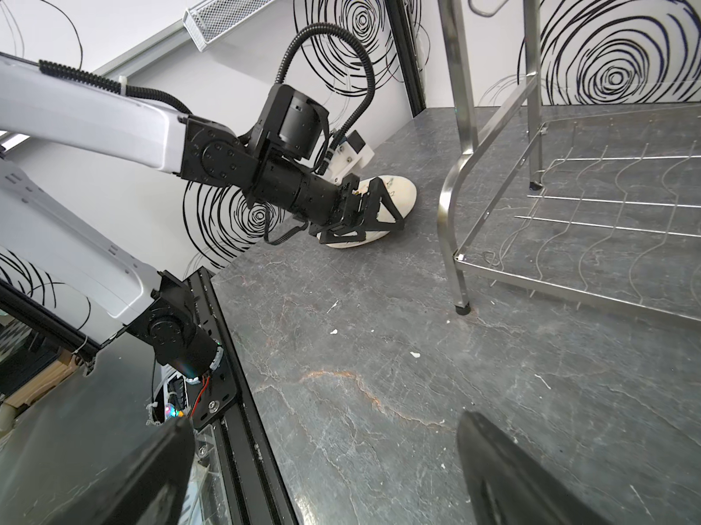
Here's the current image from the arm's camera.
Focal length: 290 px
For alignment with the dish rack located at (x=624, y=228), what lateral step should the arm take? I need it in millimeters. Return JSON. Use signs: + is left.
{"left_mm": -338}
How far is the dish rack from where the picture was taken? I need it in millimeters. Return JSON.
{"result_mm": 325}
